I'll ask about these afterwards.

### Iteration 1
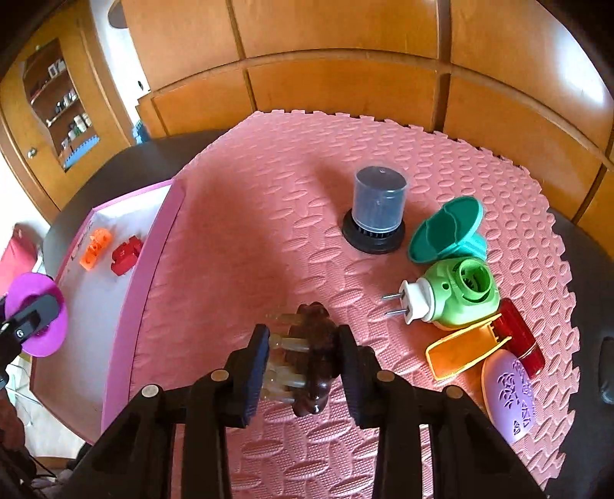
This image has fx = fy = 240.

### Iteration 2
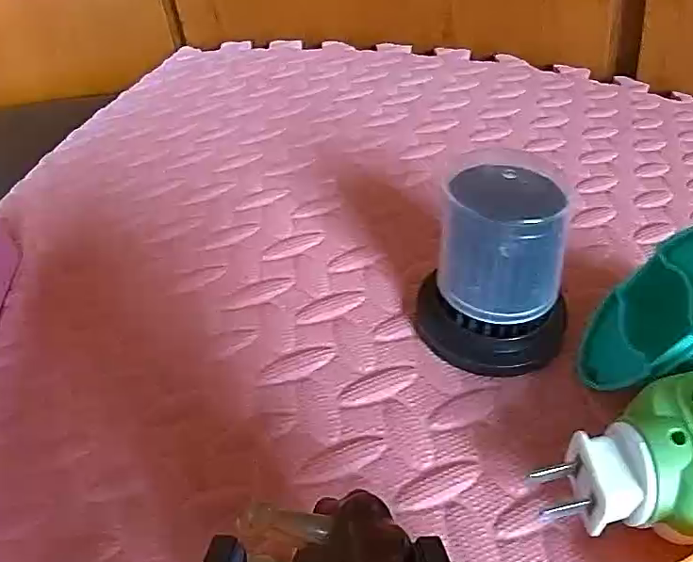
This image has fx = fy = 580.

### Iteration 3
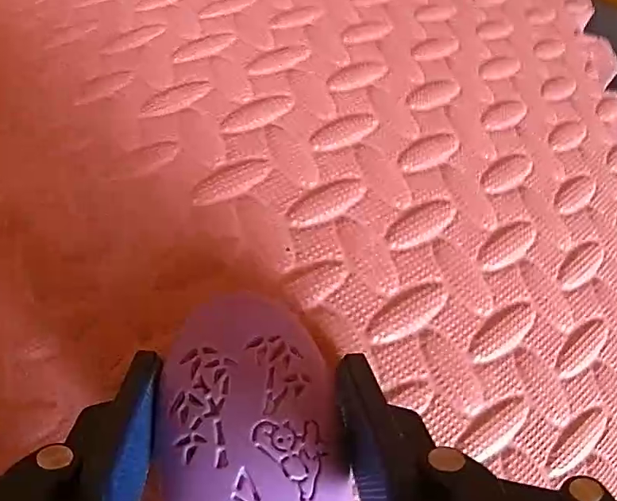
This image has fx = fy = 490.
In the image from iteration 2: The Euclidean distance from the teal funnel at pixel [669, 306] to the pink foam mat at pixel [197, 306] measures 17.6 cm.
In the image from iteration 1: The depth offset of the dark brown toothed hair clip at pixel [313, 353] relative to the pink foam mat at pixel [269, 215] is -12.4 cm.
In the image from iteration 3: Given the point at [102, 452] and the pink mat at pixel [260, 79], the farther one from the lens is the pink mat at pixel [260, 79].
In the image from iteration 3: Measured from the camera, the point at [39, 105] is 16.0 cm away.
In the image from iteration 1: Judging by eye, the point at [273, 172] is 27.3 cm from the camera.
